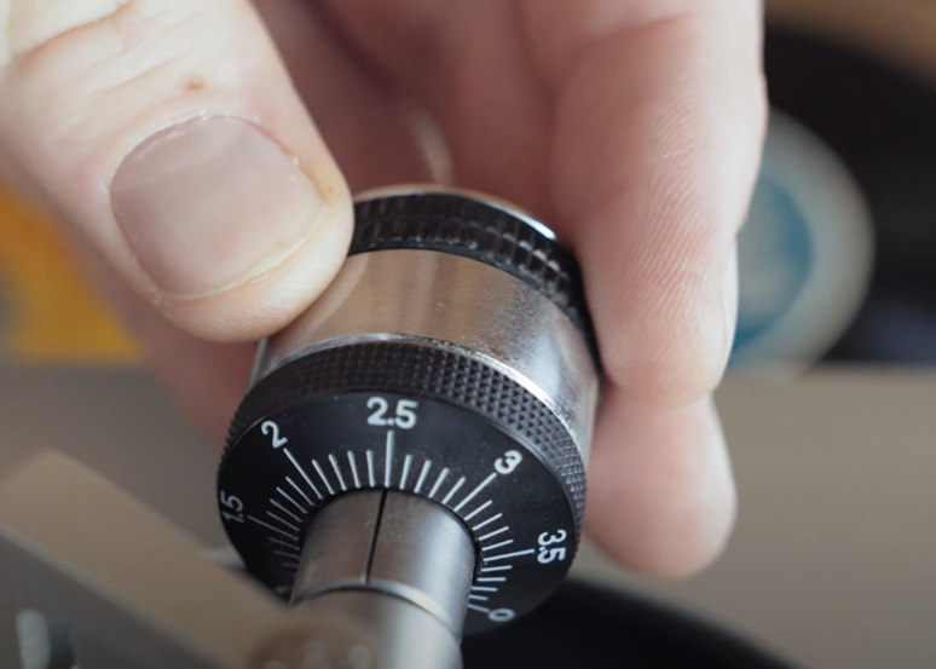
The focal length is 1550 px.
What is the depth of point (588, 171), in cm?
15.4
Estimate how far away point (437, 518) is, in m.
0.12
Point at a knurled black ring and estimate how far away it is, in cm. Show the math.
Location: (422, 385)
Edges: (270, 374), (567, 432)
Apparent span = sqrt((567 - 270)^2 + (432 - 374)^2) = 303 px
Actual span: about 2.3 cm
Depth = focal length * actual span / apparent span = 1550 * 2.3 / 303 = 11.8 cm
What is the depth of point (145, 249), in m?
0.13
